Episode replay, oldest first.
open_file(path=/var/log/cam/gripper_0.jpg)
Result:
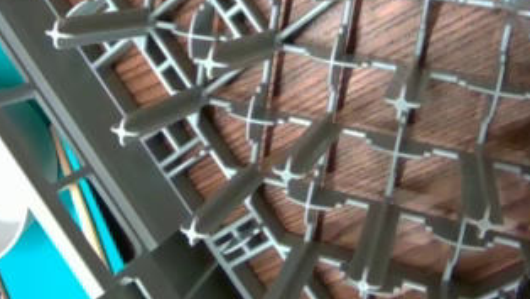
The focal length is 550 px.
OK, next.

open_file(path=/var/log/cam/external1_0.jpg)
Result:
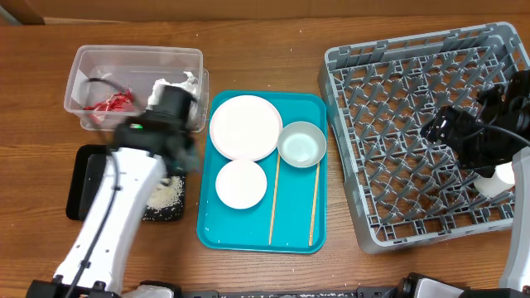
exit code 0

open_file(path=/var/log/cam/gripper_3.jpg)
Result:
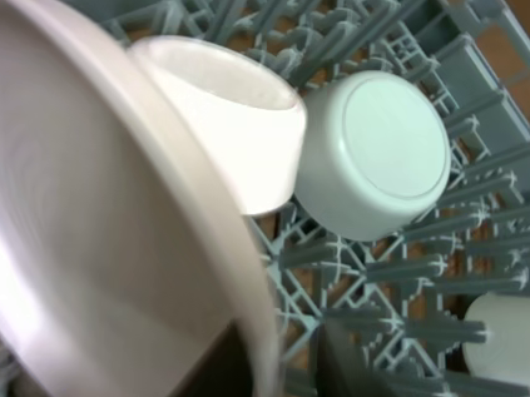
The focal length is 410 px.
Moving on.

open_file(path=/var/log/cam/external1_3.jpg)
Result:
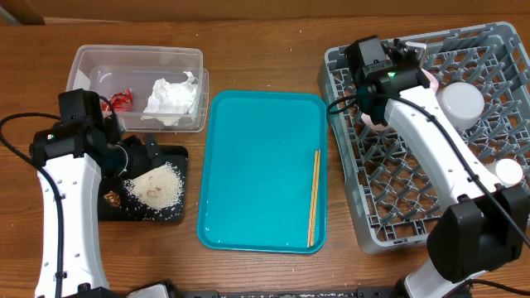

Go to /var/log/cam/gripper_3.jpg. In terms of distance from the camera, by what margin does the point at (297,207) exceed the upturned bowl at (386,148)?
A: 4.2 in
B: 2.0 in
B
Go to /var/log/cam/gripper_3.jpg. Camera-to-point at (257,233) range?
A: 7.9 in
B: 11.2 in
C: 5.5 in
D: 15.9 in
B
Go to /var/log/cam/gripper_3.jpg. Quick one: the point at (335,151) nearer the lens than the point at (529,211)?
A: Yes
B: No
A
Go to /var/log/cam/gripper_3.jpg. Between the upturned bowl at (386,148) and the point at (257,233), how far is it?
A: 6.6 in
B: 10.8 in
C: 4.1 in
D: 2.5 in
C
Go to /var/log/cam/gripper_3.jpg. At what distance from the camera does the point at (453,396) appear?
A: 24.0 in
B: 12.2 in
B
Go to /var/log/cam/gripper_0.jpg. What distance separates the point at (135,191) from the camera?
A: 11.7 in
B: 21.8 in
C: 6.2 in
A
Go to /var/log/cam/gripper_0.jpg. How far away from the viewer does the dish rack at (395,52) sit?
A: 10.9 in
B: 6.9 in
A
